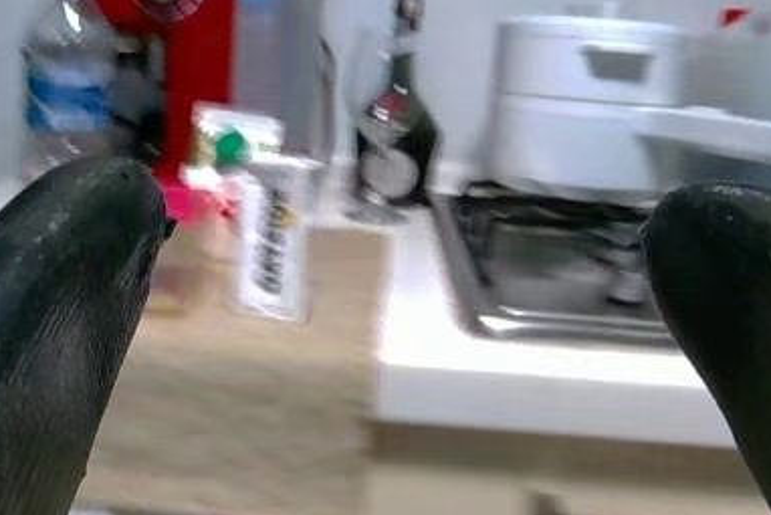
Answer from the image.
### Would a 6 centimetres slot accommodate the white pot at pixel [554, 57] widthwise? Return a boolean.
false

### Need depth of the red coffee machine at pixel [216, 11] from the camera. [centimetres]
About 78.6 centimetres from the camera.

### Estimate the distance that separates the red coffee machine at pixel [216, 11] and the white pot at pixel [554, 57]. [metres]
The distance is about 0.330 metres.

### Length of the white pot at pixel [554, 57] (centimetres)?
Estimated 17.5 centimetres.

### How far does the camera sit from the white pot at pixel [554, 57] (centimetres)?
Looks like 78.0 centimetres.

